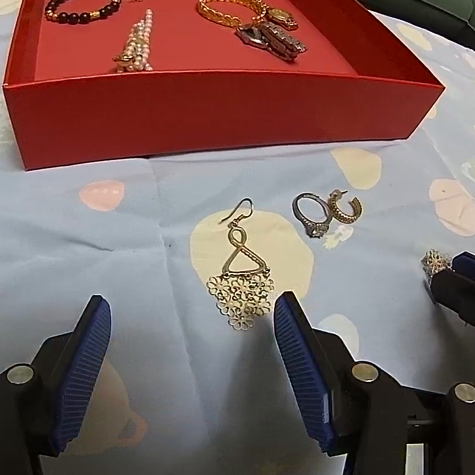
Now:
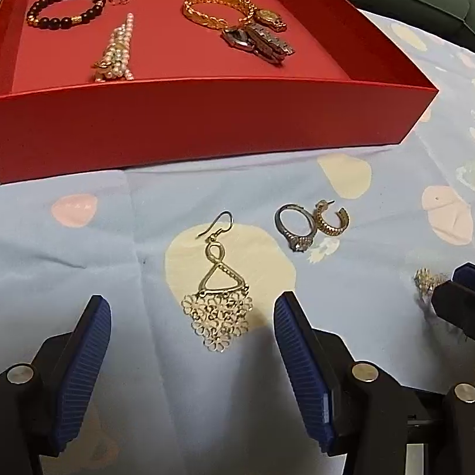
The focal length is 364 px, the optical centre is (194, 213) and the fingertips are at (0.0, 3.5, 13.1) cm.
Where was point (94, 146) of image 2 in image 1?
[118, 134]
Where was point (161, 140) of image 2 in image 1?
[184, 130]
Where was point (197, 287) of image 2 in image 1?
[221, 269]
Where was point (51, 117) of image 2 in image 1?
[82, 104]
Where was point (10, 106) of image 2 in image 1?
[39, 93]
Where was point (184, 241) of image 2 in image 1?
[207, 225]
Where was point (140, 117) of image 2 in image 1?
[166, 106]
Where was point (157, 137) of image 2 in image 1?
[181, 126]
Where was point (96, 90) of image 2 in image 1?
[121, 80]
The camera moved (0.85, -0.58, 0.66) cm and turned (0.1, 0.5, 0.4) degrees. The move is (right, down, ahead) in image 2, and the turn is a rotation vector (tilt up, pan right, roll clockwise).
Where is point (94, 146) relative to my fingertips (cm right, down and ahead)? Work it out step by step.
Same point in image 1: (118, 134)
Lens distortion: too large to triangulate
Estimated depth ≈ 14.4 cm
Right of the camera ≈ -4.1 cm
Down from the camera ≈ -2.8 cm
From the fingertips = (right, down, depth) - fingertips = (-4.1, -2.8, 14.4) - (0.0, 3.5, 13.1) = (-4.1, -6.3, 1.3) cm
If I closed now, would that point be between the fingertips? no
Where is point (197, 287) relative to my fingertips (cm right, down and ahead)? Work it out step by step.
Same point in image 1: (221, 269)
Lens distortion: small
With the camera's turn undone = (221, 269) rotated by (-0.1, -0.5, -0.4) degrees = (218, 269)
Shift in x = 218 - 197 = 21 px
Pixels from centre = 218 - 194 = 24 px
Depth = (focal length · move right - pixels from centre · move ahead) / shift = (364 · 0.85 - 24 · 0.66) / 21 = (309.4 - 15.84) / 21 = 293.56 / 21 = 14.0 cm
Right of the camera = (x - centre x) · depth / focal length = (197 - 194) · 14.0 / 364 = 0.1 cm
Down from the camera = (y - centre y) · depth / focal length = (287 - 213) · 14.0 / 364 = 2.8 cm
From the fingertips = (right, down, depth) - fingertips = (0.1, 2.8, 14.0) - (0.0, 3.5, 13.1) = (0.1, -0.7, 0.9) cm
If I closed now, would that point be between the fingertips? maybe
